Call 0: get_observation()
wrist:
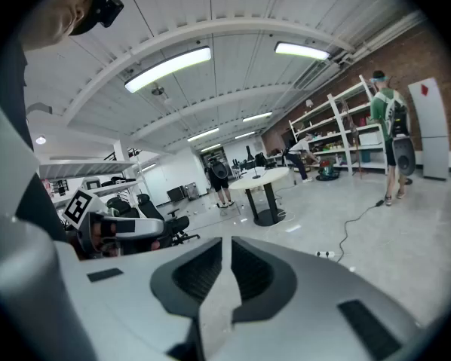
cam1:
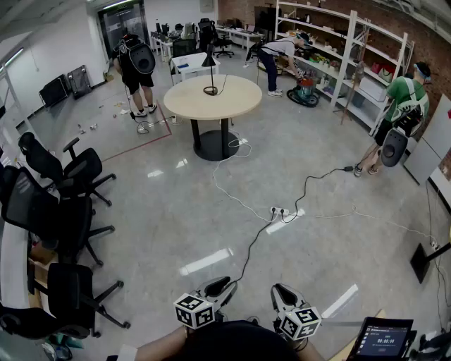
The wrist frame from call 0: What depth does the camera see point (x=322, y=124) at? Approximately 8.5 ft.
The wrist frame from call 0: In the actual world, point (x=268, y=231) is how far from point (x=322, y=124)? Approximately 11.5 ft.
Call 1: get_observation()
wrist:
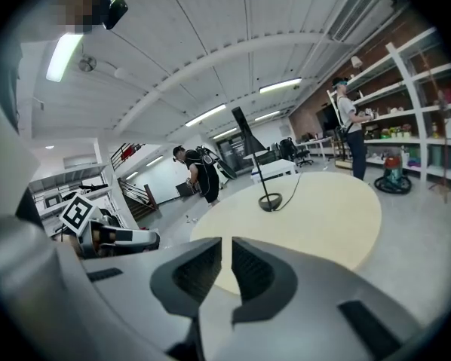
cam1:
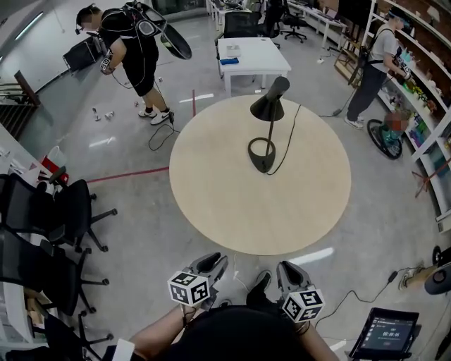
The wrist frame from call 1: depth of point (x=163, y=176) Its depth is about 15.5 ft.
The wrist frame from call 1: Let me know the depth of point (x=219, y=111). Estimated at 11.9 ft.
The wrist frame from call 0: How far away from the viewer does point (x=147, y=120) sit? Looks like 7.7 ft.
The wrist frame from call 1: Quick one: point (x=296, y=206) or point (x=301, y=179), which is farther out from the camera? Point (x=301, y=179).
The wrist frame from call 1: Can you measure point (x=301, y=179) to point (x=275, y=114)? About 17.0 ft, straight-line.
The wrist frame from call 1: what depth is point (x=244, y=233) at About 1.4 ft.
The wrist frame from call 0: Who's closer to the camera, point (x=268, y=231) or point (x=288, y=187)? It looks like point (x=268, y=231) is nearer.
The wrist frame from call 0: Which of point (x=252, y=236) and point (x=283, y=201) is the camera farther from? The more distant is point (x=283, y=201).
